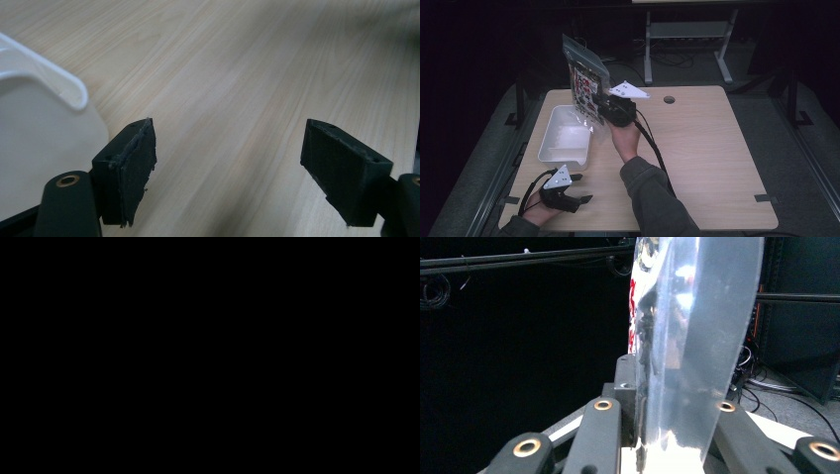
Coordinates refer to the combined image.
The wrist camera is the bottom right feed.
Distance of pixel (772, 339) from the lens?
Approximately 150.6 centimeters

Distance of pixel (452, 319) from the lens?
Approximately 70.3 centimeters

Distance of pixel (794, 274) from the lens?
Approximately 127.7 centimeters

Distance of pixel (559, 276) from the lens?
Approximately 94.2 centimeters

